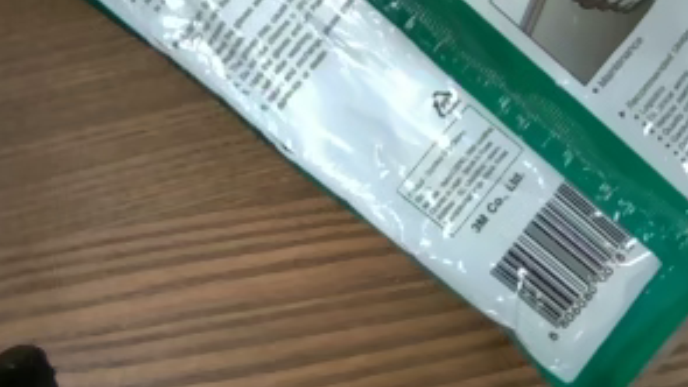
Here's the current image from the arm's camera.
Q: If you swept your gaze across the photo from one side edge to the other, which edge, right or left, should you start from to reach the black barcode as early as possible?
A: right
Q: Sliding the black barcode straight sideways out of the frame, which way is the shorter trip, right or left?
A: right
Q: To look directly at the green packet at [551, 96], should a person sharing the camera's viewpoint turn right or left?
A: right
